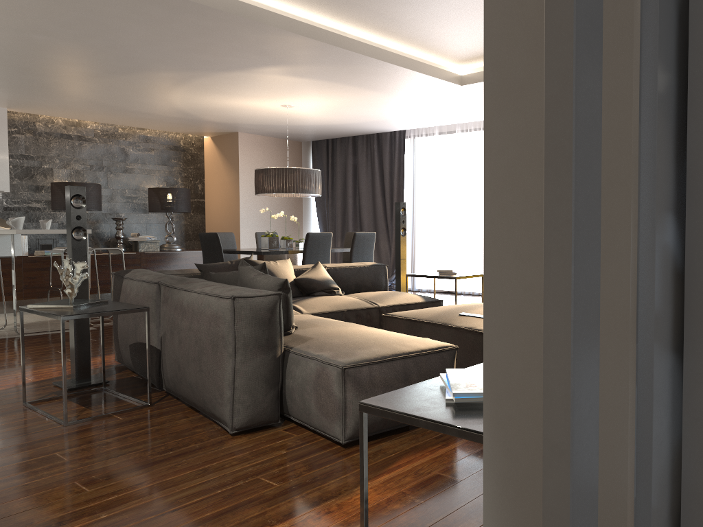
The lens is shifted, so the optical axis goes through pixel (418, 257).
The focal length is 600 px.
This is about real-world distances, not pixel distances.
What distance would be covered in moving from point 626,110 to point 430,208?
8.82 meters

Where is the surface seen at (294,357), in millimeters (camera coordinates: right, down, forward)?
(-613, 497, 3007)

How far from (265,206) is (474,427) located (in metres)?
8.91

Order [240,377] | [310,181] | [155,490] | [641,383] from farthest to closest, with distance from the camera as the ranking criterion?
[310,181], [240,377], [155,490], [641,383]

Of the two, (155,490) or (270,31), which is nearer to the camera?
(155,490)

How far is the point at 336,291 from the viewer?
497cm

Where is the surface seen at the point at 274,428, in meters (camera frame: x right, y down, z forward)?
(-0.71, 0.85, 3.01)

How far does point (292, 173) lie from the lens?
23.1 feet

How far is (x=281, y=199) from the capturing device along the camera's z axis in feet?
32.8

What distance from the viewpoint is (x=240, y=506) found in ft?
7.08

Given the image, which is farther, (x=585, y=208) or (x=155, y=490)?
(x=155, y=490)

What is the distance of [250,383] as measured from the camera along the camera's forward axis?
9.49 ft

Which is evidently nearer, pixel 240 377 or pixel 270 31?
pixel 240 377

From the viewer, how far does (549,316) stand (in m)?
0.55

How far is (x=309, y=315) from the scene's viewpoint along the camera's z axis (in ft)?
13.5

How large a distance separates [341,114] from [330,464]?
608cm

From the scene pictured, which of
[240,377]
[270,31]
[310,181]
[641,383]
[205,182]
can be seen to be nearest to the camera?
[641,383]

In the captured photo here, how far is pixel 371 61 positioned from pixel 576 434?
17.3 feet

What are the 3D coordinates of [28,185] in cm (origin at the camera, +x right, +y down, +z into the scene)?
(-513, -95, 795)

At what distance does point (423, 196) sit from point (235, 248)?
3097mm

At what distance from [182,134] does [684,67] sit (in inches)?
389

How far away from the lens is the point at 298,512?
2.11m

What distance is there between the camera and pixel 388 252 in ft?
32.2
